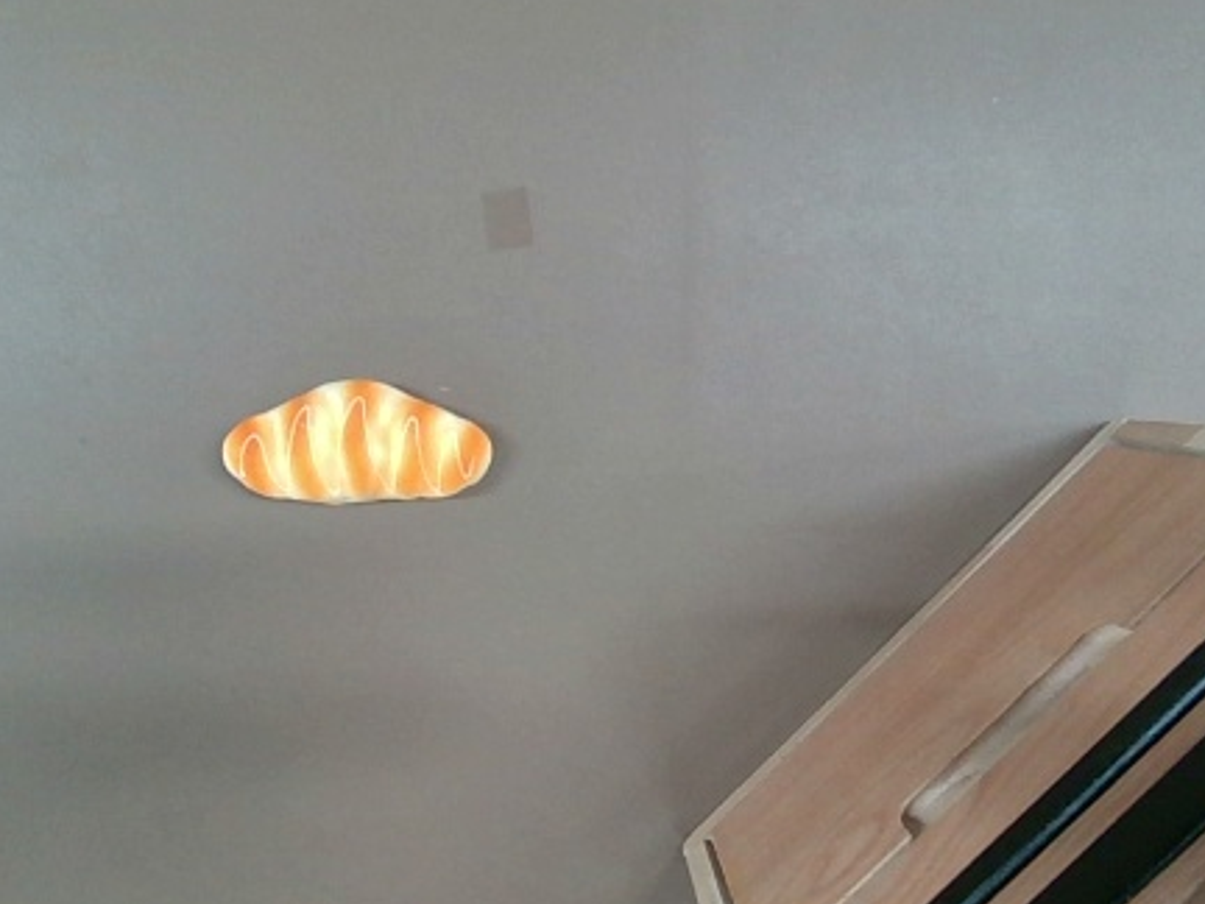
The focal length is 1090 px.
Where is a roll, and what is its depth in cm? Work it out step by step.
Position in the image: (355, 447)
Endpoints: (224, 442), (492, 442)
Apparent span = 492 - 224 = 268 px
Actual span ≈ 13.9 cm
Depth = focal length × actual span / apparent span = 1090 × 13.9 / 268 = 56.5 cm
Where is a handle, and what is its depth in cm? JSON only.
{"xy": [1142, 804], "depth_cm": 34.1}
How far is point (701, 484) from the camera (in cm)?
57.0
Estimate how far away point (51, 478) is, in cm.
56.2
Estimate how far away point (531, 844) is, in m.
0.601
